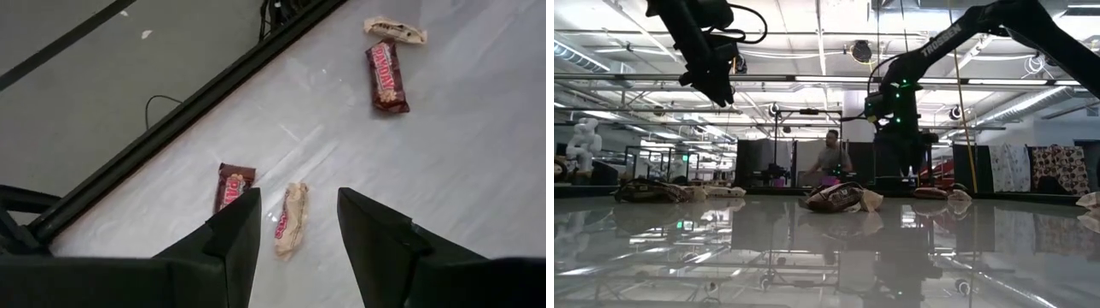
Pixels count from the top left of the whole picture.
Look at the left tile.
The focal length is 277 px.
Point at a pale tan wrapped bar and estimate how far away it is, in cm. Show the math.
Location: (291, 219)
Edges: (283, 260), (301, 182)
Size in pixels = √((301 - 283)² + (260 - 182)²) = 80 px
Real size ≈ 8.0 cm
Depth = focal length × real size / size in pixels = 277 × 8.0 / 80 = 27.7 cm
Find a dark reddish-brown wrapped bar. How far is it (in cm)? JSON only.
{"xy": [230, 184], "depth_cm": 28.9}
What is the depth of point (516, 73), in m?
0.350
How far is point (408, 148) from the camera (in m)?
0.319
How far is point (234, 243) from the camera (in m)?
0.064
